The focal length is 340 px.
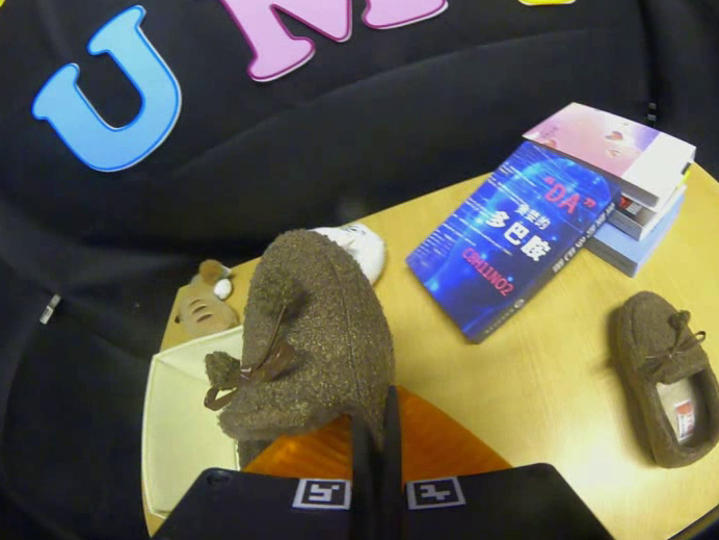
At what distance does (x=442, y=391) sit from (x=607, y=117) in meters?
0.547

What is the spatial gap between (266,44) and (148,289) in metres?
0.785

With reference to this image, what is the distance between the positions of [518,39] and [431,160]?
1.124 ft

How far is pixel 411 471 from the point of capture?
0.078 metres

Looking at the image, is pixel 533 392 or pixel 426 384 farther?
pixel 426 384

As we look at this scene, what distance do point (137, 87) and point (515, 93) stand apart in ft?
2.342

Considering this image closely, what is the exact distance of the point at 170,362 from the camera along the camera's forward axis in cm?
39.5

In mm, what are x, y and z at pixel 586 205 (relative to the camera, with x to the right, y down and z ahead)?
(267, -84, 331)

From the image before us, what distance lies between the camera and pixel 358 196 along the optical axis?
0.679 metres

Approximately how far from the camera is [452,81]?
0.506m

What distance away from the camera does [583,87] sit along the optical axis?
0.516 meters

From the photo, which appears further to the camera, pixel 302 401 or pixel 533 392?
pixel 533 392

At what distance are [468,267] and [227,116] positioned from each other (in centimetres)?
49.0

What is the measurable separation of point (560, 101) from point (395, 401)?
0.746 meters

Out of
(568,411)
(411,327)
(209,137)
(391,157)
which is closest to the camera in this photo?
(568,411)

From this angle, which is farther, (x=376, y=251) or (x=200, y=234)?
(x=200, y=234)

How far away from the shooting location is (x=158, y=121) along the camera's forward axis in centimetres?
48.7

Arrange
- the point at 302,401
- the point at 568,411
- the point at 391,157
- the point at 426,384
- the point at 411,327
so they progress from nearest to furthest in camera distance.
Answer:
the point at 302,401 → the point at 568,411 → the point at 426,384 → the point at 411,327 → the point at 391,157

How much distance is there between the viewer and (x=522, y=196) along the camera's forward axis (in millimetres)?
397

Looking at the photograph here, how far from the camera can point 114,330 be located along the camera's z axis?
855 mm

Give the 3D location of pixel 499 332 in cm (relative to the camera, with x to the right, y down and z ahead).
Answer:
(17.0, 9.0, 38.9)

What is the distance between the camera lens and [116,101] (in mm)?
431

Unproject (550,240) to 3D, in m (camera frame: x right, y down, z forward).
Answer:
(0.219, -0.036, 0.349)
